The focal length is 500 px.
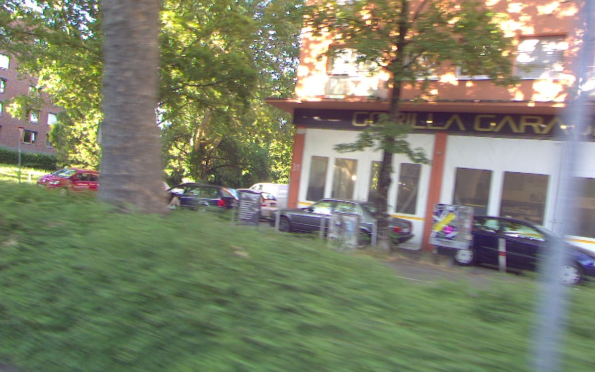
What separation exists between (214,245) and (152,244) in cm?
51

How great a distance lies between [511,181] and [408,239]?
12.5m

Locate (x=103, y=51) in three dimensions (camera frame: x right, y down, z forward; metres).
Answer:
(-2.42, -1.61, 6.35)

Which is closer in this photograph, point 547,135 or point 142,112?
point 142,112

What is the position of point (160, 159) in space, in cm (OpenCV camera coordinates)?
(-178, -33, 654)

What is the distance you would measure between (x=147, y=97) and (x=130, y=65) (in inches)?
15.9

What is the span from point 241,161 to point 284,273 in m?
49.2

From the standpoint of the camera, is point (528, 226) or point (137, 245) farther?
point (528, 226)

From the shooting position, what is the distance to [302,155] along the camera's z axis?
19.1 meters

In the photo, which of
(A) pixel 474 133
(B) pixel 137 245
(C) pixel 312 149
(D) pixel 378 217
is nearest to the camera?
(B) pixel 137 245

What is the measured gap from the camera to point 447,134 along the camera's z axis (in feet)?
53.4

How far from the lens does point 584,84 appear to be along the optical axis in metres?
2.84

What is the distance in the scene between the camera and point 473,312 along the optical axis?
4.92 meters

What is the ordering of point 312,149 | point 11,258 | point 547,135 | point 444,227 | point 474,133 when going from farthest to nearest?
point 312,149 → point 474,133 → point 547,135 → point 444,227 → point 11,258

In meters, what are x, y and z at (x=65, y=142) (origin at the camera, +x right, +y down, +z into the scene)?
(-25.77, -4.64, 56.38)

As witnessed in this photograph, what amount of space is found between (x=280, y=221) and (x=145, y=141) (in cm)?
1026

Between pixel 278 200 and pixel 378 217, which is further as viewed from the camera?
pixel 278 200

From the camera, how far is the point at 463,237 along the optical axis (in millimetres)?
11882

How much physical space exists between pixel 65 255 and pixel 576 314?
15.3 ft

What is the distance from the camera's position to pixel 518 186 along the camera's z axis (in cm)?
2463

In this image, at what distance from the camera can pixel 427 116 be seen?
16518mm

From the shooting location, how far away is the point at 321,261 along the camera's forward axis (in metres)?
4.94

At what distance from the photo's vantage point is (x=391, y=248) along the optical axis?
13240mm
